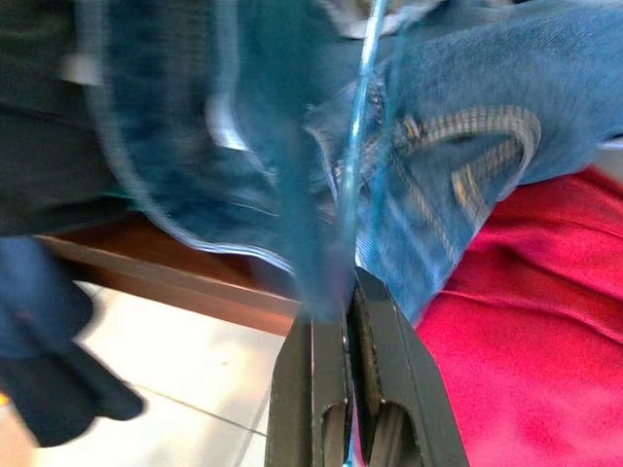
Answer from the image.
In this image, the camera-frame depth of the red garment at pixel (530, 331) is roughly 17 cm.
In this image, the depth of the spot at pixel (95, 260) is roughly 24 cm.
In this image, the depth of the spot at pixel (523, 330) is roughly 17 cm.
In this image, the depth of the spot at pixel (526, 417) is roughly 17 cm.
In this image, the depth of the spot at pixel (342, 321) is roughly 8 cm.
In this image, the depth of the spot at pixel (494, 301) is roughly 17 cm.
